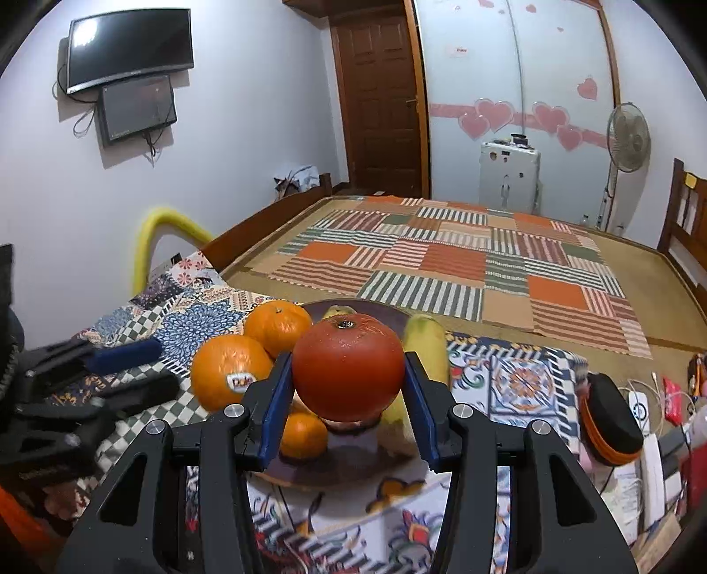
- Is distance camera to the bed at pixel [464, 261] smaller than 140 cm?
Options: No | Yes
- Yes
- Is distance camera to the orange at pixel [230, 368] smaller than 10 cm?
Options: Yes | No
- No
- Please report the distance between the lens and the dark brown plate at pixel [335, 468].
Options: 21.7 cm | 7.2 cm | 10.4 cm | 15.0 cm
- 15.0 cm
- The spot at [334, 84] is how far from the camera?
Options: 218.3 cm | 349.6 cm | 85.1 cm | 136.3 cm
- 218.3 cm
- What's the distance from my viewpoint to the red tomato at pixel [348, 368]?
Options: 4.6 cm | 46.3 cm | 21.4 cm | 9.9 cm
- 9.9 cm
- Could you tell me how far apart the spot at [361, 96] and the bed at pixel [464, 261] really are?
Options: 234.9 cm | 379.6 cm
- 234.9 cm
